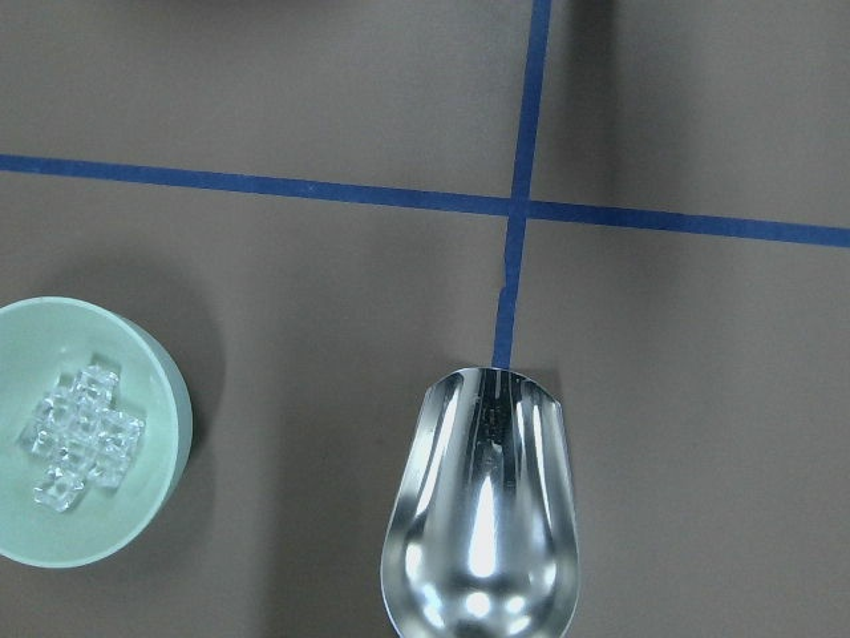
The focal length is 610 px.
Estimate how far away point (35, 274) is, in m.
0.37
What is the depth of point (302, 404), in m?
0.35
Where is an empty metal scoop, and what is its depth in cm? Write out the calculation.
Pixel: (484, 532)
Opposite edges: (395, 503), (574, 503)
Size in pixels = 574 - 395 = 179 px
Physical size ≈ 9.2 cm
Depth = focal length × physical size / size in pixels = 610 × 9.2 / 179 = 31.4 cm
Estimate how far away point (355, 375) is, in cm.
35.0
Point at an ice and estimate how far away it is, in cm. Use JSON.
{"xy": [81, 439], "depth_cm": 36.0}
